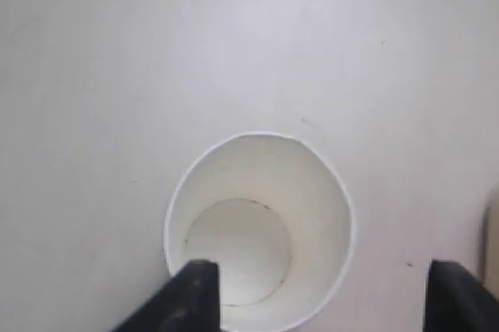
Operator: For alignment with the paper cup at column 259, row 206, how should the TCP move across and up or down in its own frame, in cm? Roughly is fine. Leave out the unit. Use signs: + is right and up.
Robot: [-3, -6]
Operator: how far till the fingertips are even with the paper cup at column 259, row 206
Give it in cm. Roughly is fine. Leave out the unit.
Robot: 16
